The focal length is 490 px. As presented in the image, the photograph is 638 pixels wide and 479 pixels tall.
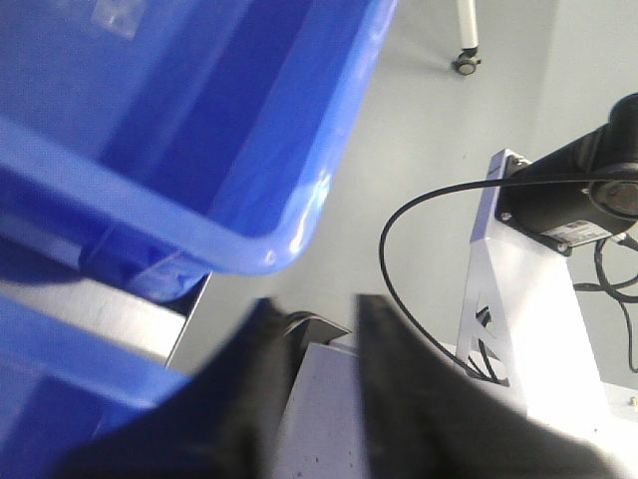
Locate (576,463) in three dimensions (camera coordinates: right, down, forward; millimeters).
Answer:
(32, 30, 61)

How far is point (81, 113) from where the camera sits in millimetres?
330

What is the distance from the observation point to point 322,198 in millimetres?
217

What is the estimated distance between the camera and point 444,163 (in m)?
1.416

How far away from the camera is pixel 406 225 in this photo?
1315 millimetres

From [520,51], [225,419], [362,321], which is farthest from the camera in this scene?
[520,51]

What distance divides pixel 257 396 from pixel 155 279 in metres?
0.237

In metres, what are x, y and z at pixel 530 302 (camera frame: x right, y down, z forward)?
(0.197, 0.080, 0.460)

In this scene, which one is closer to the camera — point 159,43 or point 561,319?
point 159,43

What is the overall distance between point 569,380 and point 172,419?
0.481 metres

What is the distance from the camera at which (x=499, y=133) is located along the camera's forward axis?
1524mm

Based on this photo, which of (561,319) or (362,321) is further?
(561,319)

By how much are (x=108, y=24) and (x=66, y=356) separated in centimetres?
27.9

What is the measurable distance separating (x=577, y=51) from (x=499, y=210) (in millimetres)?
1621

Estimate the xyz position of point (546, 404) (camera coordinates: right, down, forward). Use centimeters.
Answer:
(20.6, 17.0, 44.7)

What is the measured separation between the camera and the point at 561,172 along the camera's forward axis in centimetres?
41.4

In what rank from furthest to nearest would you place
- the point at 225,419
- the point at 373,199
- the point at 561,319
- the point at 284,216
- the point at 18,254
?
the point at 373,199 → the point at 561,319 → the point at 18,254 → the point at 284,216 → the point at 225,419

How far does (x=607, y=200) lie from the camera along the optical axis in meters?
0.386

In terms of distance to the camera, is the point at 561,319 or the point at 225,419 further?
the point at 561,319

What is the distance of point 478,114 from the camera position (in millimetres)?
1515

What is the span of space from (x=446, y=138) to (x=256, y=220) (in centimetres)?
129.6

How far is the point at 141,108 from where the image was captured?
353mm

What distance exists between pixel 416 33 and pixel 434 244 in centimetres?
66.9
